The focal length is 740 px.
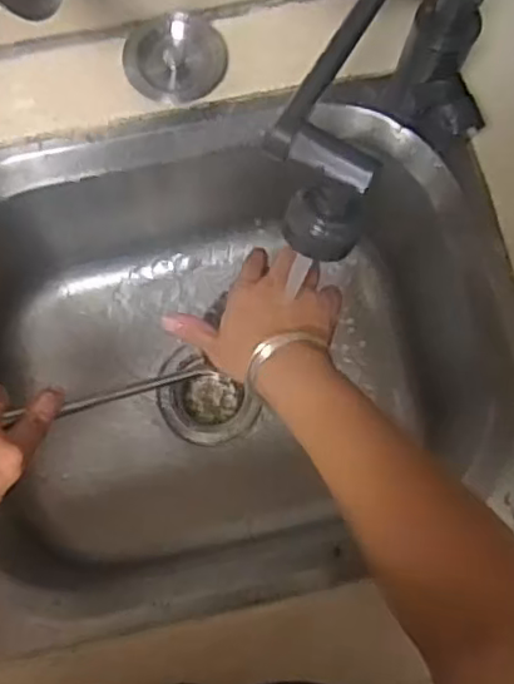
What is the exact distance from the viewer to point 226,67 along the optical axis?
24.94 inches

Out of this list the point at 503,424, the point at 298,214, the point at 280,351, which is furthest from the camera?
the point at 503,424

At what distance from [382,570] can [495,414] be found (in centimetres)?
23.1

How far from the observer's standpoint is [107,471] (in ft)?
2.39

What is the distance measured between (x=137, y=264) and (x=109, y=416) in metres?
0.17

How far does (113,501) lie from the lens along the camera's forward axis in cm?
71.7

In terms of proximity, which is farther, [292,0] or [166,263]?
[166,263]

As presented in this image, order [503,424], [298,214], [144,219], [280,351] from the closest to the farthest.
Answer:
1. [298,214]
2. [280,351]
3. [503,424]
4. [144,219]

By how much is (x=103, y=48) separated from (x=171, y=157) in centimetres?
10.5

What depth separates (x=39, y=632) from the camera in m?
0.52

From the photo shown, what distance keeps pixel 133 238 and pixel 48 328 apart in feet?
0.43

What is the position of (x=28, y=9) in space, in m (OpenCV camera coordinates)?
(-0.141, -0.205, 0.453)

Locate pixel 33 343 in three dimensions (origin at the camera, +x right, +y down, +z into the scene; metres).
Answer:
(-0.231, 0.002, 0.751)

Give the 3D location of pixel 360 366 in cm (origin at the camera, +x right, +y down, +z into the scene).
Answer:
(10.8, 2.6, 77.8)

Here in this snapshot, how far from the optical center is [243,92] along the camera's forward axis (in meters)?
0.64

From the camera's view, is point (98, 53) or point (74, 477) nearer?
point (98, 53)

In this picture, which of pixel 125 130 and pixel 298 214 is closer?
pixel 298 214

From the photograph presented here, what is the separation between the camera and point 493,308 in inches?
23.75

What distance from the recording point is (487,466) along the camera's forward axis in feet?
1.91

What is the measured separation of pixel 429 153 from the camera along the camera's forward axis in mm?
607

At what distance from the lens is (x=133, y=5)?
2.031 feet

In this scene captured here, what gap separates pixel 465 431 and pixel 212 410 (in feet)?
1.01

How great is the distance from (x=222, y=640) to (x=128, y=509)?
0.793ft
